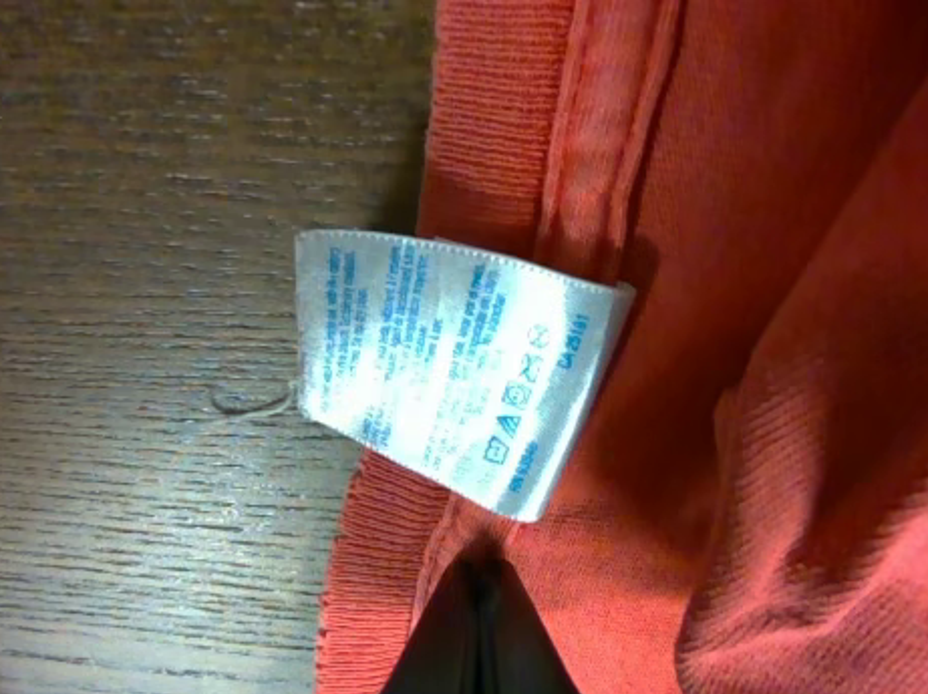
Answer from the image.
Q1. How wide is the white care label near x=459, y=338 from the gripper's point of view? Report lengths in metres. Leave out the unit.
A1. 0.038

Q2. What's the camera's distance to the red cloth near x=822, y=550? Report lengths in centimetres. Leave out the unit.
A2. 8.1

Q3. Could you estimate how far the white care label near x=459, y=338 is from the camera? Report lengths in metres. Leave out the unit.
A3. 0.079

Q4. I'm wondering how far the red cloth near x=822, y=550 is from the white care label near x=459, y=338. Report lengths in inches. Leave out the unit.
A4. 2.1

